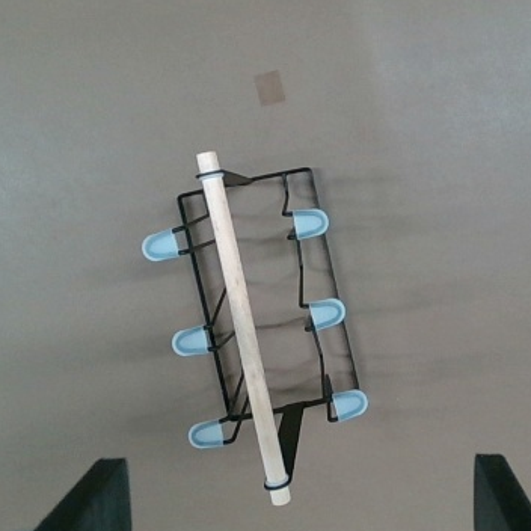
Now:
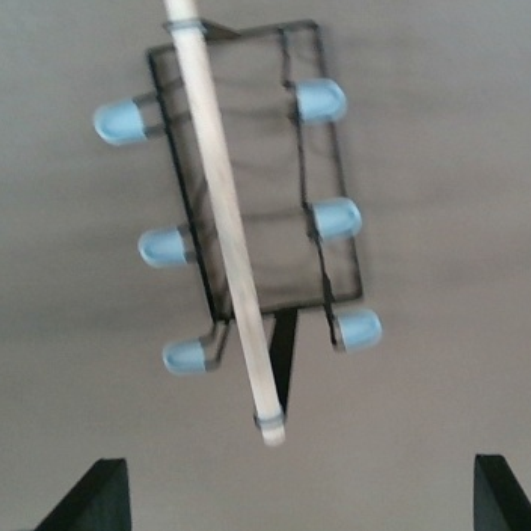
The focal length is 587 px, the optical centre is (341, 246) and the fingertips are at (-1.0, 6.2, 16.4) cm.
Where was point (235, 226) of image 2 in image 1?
[248, 321]
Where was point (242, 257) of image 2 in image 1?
[253, 344]
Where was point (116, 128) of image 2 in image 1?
[158, 251]
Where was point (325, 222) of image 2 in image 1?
[319, 318]
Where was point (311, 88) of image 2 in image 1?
[304, 215]
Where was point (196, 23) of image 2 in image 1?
[219, 173]
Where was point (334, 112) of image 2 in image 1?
[322, 232]
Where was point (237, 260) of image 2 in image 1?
[249, 347]
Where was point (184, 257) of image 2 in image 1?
[207, 349]
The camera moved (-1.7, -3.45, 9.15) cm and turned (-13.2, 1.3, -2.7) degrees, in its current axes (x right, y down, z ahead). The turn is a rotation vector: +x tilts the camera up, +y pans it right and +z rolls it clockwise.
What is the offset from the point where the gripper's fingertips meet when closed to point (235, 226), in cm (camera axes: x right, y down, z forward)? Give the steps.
Match in image 1: (248, 321)
Lens distortion: small
Corrected for the turn = (248, 321) rotated by (13.2, -1.3, 2.7) degrees = (234, 180)
Disparity in y = 180 - 226 = -46 px
Pixels from centre = 180 - 246 = -66 px
Depth = (focal length · move down - pixels from centre · move ahead) / disparity = (587 · (-3.45) - (-66) · 9.15) / (-46) = (-2025.15 - (-603.9)) / (-46) = -1421.25 / (-46) = 30.9 cm
Right of the camera = (x - centre x) · depth / focal length = (235 - 341) · 30.9 / 587 = -5.6 cm
Down from the camera = (y - centre y) · depth / focal length = (226 - 246) · 30.9 / 587 = -1.1 cm
Offset = (right, down, depth) - fingertips = (-5.6, -1.1, 30.9) - (-1.0, 6.2, 16.4) = (-4.6, -7.3, 14.5) cm
Would the fingertips close on that exact spot? no
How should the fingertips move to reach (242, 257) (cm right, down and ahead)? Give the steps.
Match in image 1: (253, 344)
Lens distortion: small
Corrected for the turn = (253, 344) rotated by (13.2, -1.3, 2.7) degrees = (239, 203)
Disparity in y = 203 - 257 = -54 px
Pixels from centre = 203 - 246 = -43 px
Depth = (focal length · move down - pixels from centre · move ahead) / disparity = (587 · (-3.45) - (-43) · 9.15) / (-54) = (-2025.15 - (-393.45)) / (-54) = -1631.7 / (-54) = 30.2 cm
Right of the camera = (x - centre x) · depth / focal length = (242 - 341) · 30.2 / 587 = -5.1 cm
Down from the camera = (y - centre y) · depth / focal length = (257 - 246) · 30.2 / 587 = 0.6 cm
Offset = (right, down, depth) - fingertips = (-5.1, 0.6, 30.2) - (-1.0, 6.2, 16.4) = (-4.1, -5.6, 13.8) cm
Would the fingertips close on that exact spot? no
